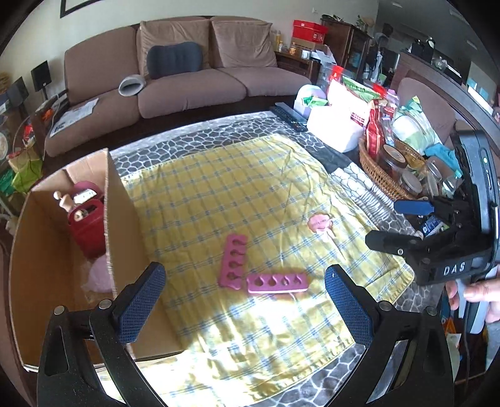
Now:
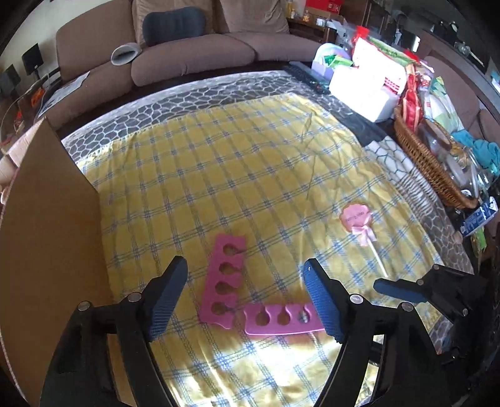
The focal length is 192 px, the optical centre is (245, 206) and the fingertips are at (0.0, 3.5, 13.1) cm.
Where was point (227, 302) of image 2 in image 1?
[236, 272]
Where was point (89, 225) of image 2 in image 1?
[135, 229]
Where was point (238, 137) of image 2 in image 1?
[237, 172]
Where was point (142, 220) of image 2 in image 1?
[175, 227]
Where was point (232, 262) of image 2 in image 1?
[238, 249]
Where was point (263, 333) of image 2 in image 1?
[259, 291]
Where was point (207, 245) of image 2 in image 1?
[222, 241]
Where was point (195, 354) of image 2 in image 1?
[217, 307]
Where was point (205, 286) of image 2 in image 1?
[222, 264]
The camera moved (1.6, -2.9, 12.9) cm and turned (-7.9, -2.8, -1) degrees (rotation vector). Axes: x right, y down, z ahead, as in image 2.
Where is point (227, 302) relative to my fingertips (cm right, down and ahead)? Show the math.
Match in image 1: (236, 272)
Lens distortion: small
With the camera's turn undone = (236, 272) rotated by (7.9, 2.8, 1) degrees = (245, 243)
Shift in y = 243 − 302 = -59 px
Pixels from centre = 243 − 206 = 37 px
Depth = (focal length × move down − pixels from centre × move ahead) / shift = (192 × (-2.9) − 37 × 12.9) / (-59) = (-556.8 − 477.3) / (-59) = -1034.1 / (-59) = 17.5 cm
Right of the camera ≈ -1.9 cm
Down from the camera ≈ 9.6 cm
Offset = (right, down, depth) − fingertips = (-1.9, 9.6, 17.5) − (0.0, 3.5, 13.1) = (-1.9, 6.1, 4.4) cm
Between the fingers? no
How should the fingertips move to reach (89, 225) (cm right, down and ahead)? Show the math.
Match in image 1: (135, 229)
Lens distortion: too large to triangulate
Estimated depth ≈ 18.1 cm
Right of the camera ≈ -19.6 cm
Down from the camera ≈ 2.3 cm
Offset = (right, down, depth) − fingertips = (-19.6, 2.3, 18.1) − (0.0, 3.5, 13.1) = (-19.6, -1.2, 5.0) cm
Between the fingers? no
